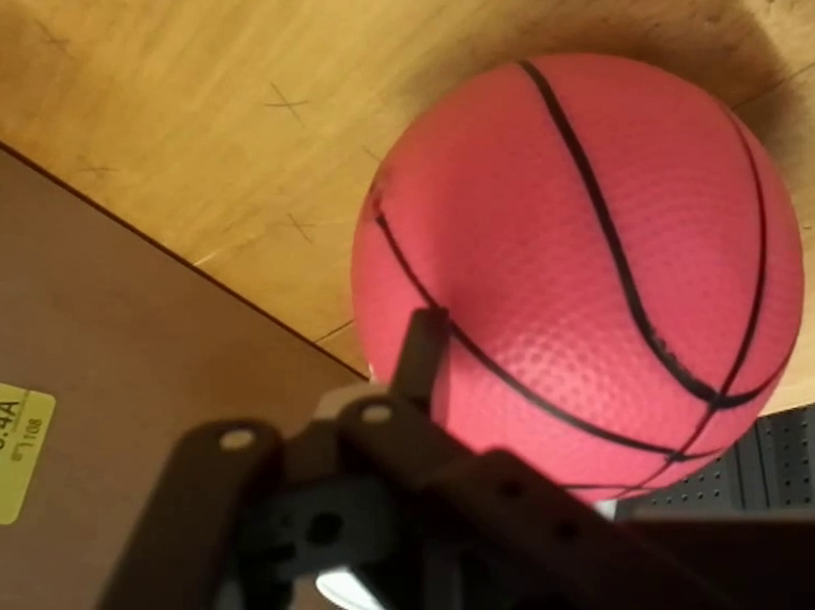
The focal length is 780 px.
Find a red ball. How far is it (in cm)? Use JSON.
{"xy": [577, 213], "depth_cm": 16.4}
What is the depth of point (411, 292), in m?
0.173
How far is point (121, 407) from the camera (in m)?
0.318
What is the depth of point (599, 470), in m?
0.171
